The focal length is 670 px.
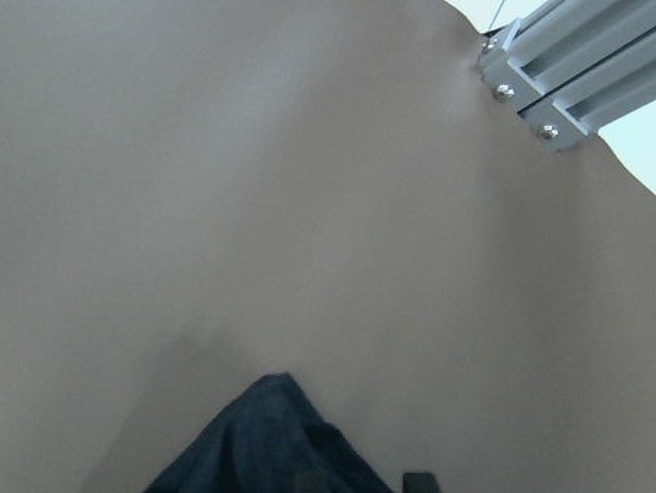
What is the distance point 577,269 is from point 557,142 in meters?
0.07

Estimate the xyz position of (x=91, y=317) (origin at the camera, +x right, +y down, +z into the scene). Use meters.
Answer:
(-0.084, 0.025, 0.238)

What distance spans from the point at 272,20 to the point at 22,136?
0.12 meters

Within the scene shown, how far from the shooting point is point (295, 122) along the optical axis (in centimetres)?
30.4

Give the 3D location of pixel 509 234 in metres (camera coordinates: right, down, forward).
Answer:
(0.092, -0.006, 0.345)

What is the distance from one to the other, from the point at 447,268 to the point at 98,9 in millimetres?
189

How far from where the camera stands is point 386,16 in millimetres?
341

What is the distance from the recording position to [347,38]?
328 mm

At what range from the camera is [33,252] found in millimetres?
237

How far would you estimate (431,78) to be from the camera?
1.133 ft

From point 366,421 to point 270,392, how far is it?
0.05 m

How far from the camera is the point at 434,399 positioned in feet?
0.96

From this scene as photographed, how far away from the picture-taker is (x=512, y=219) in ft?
1.15

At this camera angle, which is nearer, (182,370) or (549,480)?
(182,370)

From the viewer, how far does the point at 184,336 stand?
0.25 meters

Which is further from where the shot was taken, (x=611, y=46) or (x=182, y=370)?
(x=611, y=46)

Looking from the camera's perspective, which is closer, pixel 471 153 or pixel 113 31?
pixel 113 31

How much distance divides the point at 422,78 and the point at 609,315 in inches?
6.32

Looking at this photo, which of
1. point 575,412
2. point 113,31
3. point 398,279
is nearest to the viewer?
point 113,31

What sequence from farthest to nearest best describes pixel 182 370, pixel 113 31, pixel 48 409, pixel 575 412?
pixel 575 412
pixel 113 31
pixel 182 370
pixel 48 409

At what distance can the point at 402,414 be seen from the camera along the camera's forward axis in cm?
28.4

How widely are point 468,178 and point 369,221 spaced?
68 mm

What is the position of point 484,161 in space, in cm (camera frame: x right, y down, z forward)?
(8.1, -4.4, 35.1)
